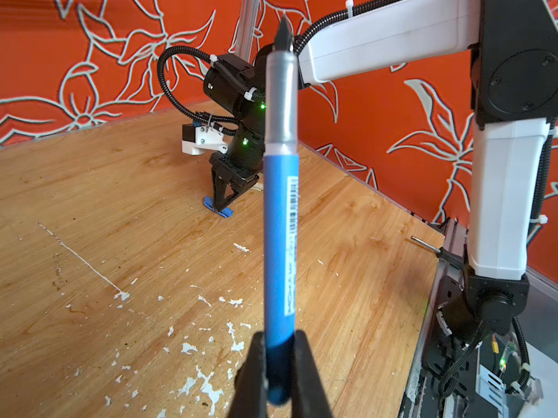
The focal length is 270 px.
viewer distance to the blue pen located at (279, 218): 8.1 cm
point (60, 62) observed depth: 48.7 cm
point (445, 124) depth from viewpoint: 60.4 cm
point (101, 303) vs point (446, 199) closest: point (101, 303)
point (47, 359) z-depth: 29.2 cm
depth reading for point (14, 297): 32.1 cm
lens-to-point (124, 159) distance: 52.2 cm
